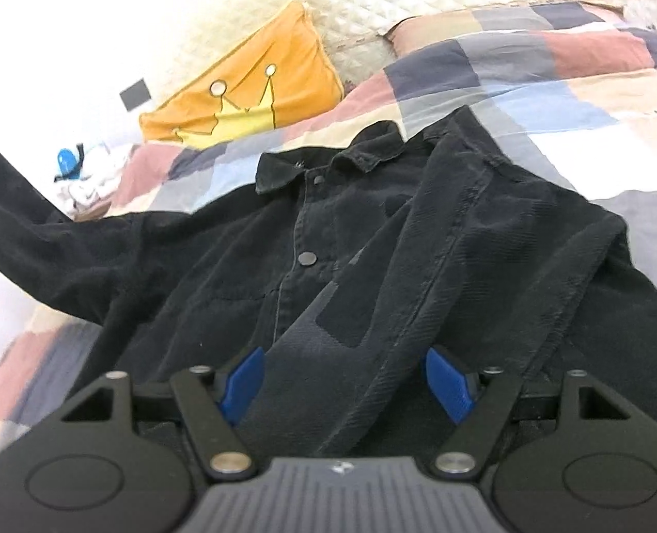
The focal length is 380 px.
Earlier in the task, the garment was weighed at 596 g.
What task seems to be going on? The gripper seems to be folding or arranging a black jacket on a bed.
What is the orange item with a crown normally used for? It is a pillow, used for resting the head on or for decoration.
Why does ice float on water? Ice floats because it is less dense than liquid water.
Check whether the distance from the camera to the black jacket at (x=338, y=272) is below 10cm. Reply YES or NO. NO
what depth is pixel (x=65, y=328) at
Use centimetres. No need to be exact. ~49cm
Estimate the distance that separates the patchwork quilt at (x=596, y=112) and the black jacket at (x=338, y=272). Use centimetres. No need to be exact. ~49cm
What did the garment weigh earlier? 596 g
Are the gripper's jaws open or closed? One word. Open
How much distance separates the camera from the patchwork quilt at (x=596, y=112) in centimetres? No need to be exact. ~45cm
